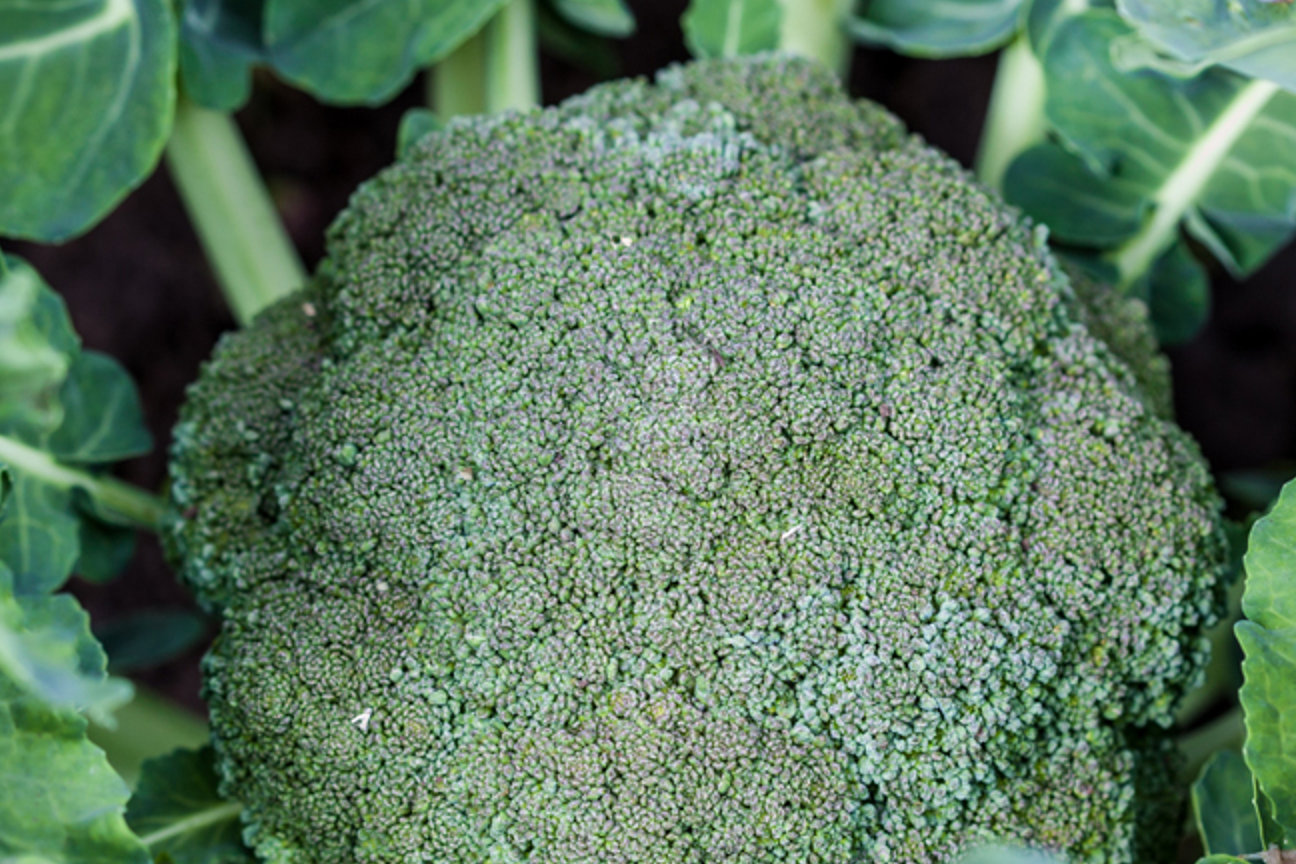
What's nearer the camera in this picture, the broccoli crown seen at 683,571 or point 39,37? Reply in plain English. Between the broccoli crown seen at 683,571 and point 39,37, the lens is nearest to the broccoli crown seen at 683,571.
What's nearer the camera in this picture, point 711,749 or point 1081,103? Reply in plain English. Between point 711,749 and point 1081,103, the lens is nearest to point 711,749.
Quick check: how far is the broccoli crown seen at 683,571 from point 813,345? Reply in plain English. Between the broccoli crown seen at 683,571 and point 813,345, the distance is 4.1 centimeters.
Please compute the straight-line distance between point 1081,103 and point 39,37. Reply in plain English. The Euclidean distance from point 1081,103 to point 39,37 measures 19.2 centimeters.
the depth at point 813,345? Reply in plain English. Measured from the camera, point 813,345 is 34.1 centimeters away.
